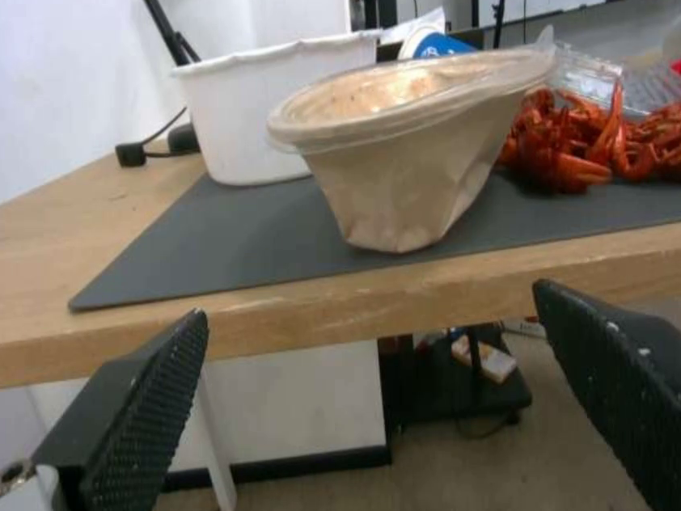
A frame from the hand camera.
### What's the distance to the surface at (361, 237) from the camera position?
218 mm

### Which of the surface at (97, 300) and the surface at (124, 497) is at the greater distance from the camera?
The surface at (97, 300)

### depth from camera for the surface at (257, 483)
1062 mm

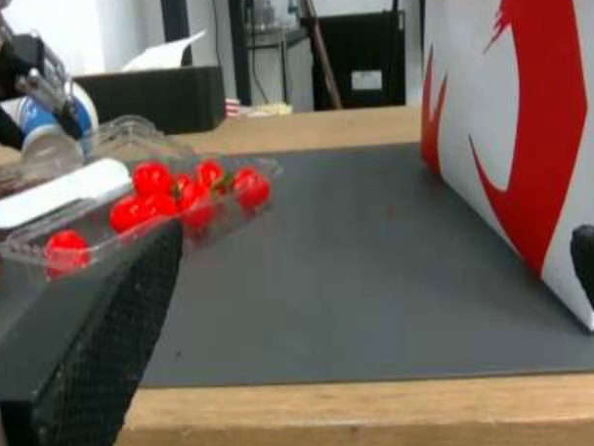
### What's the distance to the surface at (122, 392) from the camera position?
96 mm

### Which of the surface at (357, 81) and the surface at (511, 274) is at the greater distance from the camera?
The surface at (357, 81)

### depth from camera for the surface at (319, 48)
2667 mm

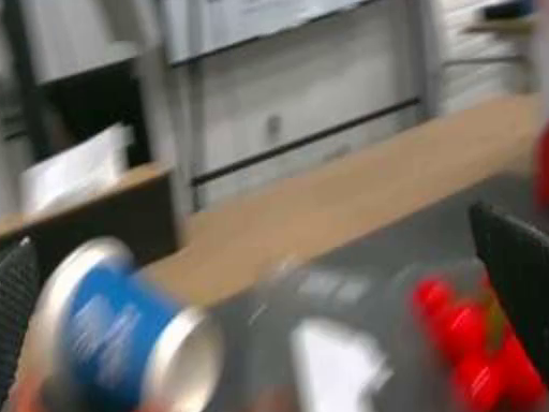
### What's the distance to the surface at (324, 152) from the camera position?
3171 mm

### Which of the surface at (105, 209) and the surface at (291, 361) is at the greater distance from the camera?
The surface at (105, 209)

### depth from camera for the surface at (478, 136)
832 mm

